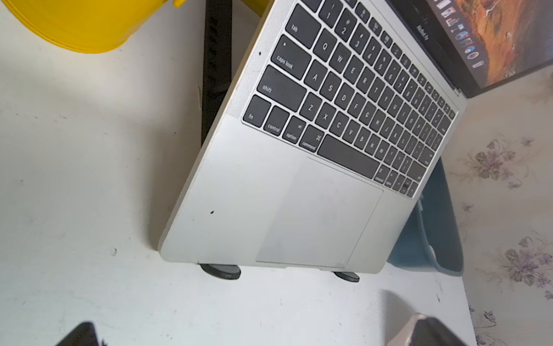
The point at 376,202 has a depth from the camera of 357 millimeters.
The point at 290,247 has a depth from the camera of 291 millimeters.
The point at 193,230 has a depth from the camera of 217 millimeters.
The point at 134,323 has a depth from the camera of 203 millimeters.
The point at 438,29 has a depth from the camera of 290 millimeters.
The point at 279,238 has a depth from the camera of 276 millimeters.
